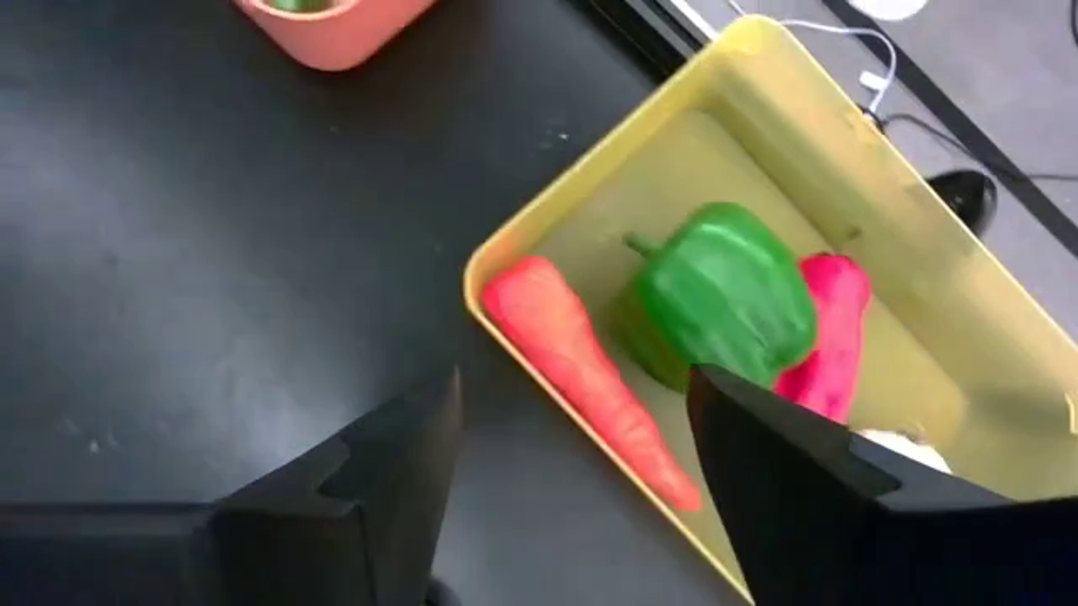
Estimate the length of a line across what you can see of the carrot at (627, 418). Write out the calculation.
True span: about 13.5 cm
Opposite edges: (503, 270), (699, 505)
Apparent span = sqrt((699 - 503)^2 + (505 - 270)^2) = 306 px
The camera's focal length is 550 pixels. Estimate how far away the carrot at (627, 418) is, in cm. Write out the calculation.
Depth = focal length * true span / apparent span = 550 * 13.5 / 306 = 24.3 cm
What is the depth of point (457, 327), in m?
0.263
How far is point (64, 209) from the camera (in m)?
0.242
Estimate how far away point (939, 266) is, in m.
0.264
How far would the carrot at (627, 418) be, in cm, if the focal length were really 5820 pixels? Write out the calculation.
Depth = focal length * true span / apparent span = 5820 * 13.5 / 306 = 256.8 cm
